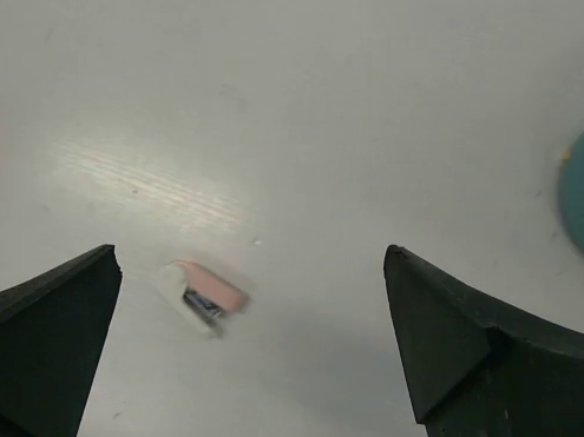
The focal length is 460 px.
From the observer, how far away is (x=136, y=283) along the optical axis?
0.372 metres

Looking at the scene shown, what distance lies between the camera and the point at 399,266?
5.37 inches

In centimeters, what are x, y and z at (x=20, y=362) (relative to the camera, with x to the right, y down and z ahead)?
(-5.4, 2.8, 8.9)

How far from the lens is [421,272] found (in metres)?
0.120

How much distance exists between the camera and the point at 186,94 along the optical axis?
1.259 ft

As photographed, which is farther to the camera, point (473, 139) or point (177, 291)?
point (473, 139)

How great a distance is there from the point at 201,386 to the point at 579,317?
30.6cm

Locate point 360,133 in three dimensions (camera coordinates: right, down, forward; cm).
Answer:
(5.6, -7.1, 38.5)

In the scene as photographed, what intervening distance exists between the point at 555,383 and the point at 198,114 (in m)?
0.355

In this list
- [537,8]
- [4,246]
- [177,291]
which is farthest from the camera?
[537,8]

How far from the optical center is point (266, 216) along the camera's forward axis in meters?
0.379

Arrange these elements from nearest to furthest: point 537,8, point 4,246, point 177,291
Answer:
point 177,291, point 4,246, point 537,8

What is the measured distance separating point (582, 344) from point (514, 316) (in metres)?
0.016

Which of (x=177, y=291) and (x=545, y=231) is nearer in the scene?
(x=177, y=291)

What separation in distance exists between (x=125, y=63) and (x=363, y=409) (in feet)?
1.134

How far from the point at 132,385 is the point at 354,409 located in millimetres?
176

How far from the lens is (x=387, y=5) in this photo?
394 mm

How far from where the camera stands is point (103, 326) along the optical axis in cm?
13.5

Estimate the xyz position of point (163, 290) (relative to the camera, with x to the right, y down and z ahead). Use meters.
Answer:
(-0.097, 0.054, 0.348)

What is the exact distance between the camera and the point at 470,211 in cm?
38.3

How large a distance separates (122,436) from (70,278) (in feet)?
1.012

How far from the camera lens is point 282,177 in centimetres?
38.1

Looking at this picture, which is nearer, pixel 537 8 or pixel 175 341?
pixel 175 341
